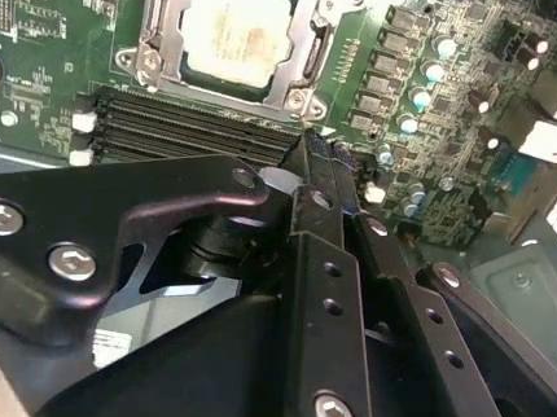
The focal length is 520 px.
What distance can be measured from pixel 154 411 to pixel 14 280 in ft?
0.079

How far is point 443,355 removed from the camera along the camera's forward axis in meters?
0.083

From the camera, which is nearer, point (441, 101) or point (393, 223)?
point (441, 101)

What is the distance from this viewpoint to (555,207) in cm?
24.2

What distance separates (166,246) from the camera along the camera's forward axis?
4.27 inches

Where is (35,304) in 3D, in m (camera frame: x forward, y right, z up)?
(0.065, -0.031, -0.012)

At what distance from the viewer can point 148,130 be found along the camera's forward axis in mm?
256

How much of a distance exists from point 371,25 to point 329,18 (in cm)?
2.0

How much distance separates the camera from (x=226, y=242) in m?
0.108

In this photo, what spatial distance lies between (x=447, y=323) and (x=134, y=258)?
58 mm

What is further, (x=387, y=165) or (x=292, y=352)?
(x=387, y=165)

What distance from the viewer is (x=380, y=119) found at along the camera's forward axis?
0.256m

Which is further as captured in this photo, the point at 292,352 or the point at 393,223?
the point at 393,223

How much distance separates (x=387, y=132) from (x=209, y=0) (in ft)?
0.356

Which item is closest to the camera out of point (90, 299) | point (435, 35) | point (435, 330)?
point (90, 299)

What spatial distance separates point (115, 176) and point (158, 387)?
0.041 m

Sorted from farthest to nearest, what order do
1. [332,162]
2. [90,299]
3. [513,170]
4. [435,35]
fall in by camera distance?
[513,170], [435,35], [332,162], [90,299]

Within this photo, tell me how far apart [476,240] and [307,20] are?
0.163 metres

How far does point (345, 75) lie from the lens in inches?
9.52

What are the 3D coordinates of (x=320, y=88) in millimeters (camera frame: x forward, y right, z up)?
(246, 20, 58)

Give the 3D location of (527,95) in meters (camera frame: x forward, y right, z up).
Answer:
(0.247, 0.122, 0.055)

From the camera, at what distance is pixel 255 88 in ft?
0.791

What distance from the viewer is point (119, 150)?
26.2cm
